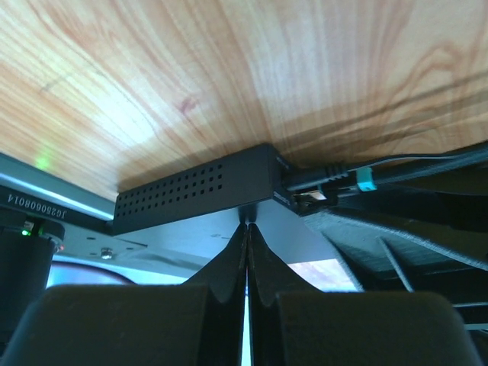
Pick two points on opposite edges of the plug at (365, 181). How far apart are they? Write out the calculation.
Physical size ~ 1.1 cm
Endpoints: (362, 168), (368, 191)
Size in pixels = sqrt((368 - 362)**2 + (191 - 168)**2) = 24 px
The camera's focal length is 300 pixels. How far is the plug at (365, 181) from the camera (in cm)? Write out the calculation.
Depth = focal length * physical size / size in pixels = 300 * 1.1 / 24 = 13.8 cm
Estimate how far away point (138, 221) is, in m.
0.158
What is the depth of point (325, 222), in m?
0.132
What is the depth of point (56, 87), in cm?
9.2
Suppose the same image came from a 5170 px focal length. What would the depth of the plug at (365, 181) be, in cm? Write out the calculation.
Depth = focal length * physical size / size in pixels = 5170 * 1.1 / 24 = 237.0 cm
